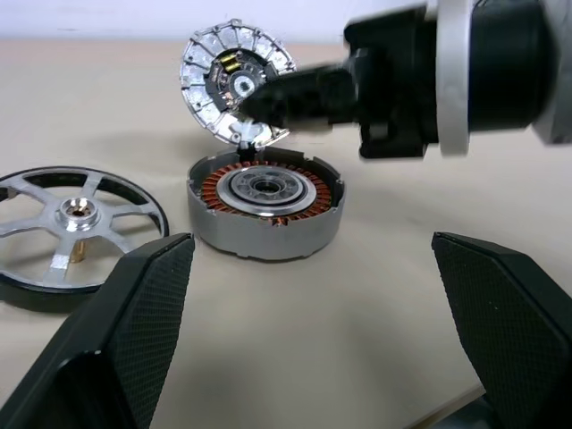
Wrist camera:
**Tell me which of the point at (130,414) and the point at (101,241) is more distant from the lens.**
The point at (101,241).

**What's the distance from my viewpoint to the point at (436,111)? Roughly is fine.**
Roughly 132mm.

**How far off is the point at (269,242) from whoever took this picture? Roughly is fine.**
Roughly 180mm.

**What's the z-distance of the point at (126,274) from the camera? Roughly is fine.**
Roughly 69mm.

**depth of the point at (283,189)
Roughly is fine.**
Roughly 207mm.

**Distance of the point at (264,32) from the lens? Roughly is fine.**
Roughly 248mm.

